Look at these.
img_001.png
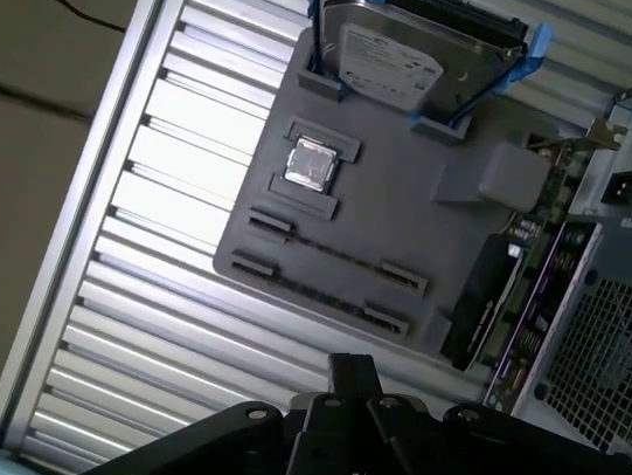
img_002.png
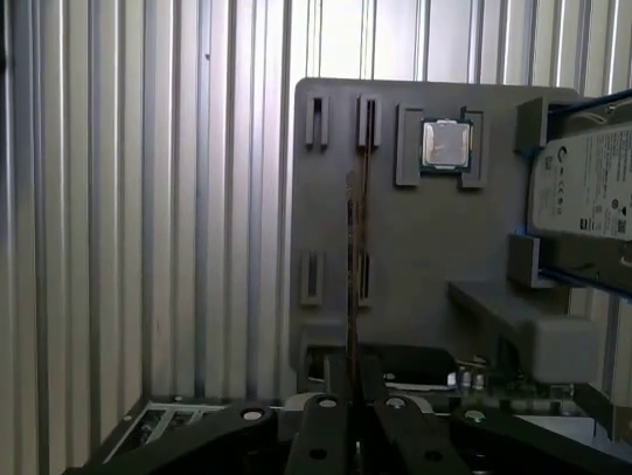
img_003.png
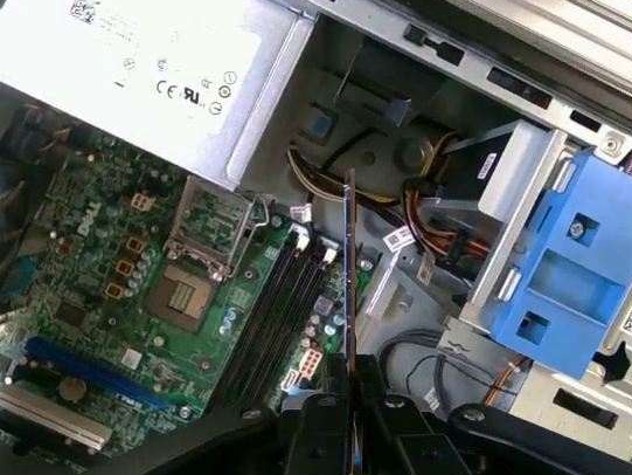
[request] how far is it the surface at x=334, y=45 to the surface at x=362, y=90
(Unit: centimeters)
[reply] 7.0 cm
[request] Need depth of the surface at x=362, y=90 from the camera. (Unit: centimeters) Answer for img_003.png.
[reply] 18.9 cm
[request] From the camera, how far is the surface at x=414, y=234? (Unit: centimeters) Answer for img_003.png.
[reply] 29.8 cm
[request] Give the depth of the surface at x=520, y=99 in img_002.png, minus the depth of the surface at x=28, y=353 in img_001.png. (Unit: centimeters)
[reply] -6.0 cm
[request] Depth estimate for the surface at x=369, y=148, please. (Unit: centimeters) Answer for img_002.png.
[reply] 32.4 cm
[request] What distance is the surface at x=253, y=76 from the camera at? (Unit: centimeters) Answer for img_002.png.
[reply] 32.9 cm
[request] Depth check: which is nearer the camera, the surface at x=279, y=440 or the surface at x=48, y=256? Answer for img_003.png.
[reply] the surface at x=279, y=440
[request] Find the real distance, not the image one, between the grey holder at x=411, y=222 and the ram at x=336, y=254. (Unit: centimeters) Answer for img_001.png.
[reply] 6.4 cm
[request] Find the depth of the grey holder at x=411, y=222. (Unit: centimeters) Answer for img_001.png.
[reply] 36.1 cm
